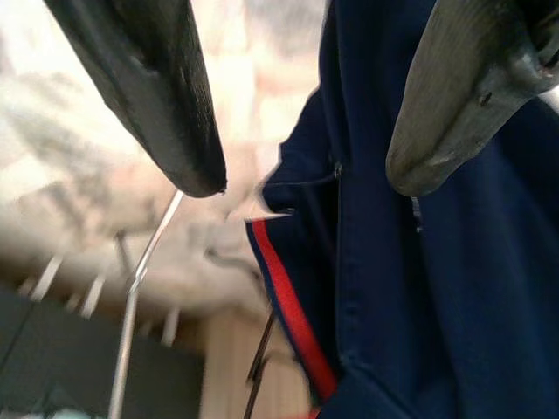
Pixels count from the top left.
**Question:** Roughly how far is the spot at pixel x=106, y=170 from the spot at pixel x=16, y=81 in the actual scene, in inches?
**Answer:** 12.0 inches

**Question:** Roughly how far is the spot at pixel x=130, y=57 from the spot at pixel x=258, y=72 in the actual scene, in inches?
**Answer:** 33.1 inches

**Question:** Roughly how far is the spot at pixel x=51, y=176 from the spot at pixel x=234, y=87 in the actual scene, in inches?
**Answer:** 25.5 inches

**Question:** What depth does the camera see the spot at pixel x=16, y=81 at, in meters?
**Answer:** 0.843 meters

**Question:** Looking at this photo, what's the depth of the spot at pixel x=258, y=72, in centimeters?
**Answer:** 84.3 centimeters

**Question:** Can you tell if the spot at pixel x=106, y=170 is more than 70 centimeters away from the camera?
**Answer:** Yes

